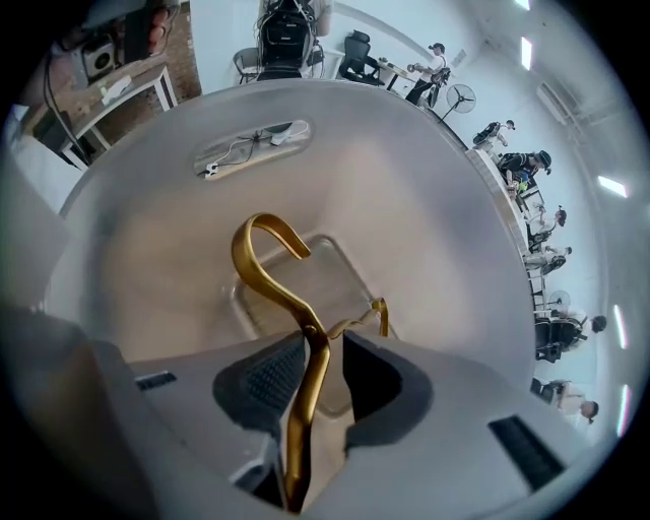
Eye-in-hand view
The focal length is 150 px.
**Question:** I want the one farther from the camera, pixel column 307, row 171 or pixel column 372, row 297.
**Answer:** pixel column 307, row 171

**Question:** how much behind pixel column 285, row 164 is pixel column 395, row 166
Answer in centimetres. Leave out the unit.
**Answer:** 9.5

**Question:** Camera-to-pixel column 421, row 319 range? Answer in centimetres. Leave out the unit.
**Answer:** 29.0

**Question:** How much distance separates the camera from pixel column 417, row 222? Answer in centimetres. Leave out the unit.
**Answer:** 37.6

**Question:** Depth estimate for pixel column 389, row 168, please. Answer in centimetres. Leave out the unit.
**Answer:** 40.7

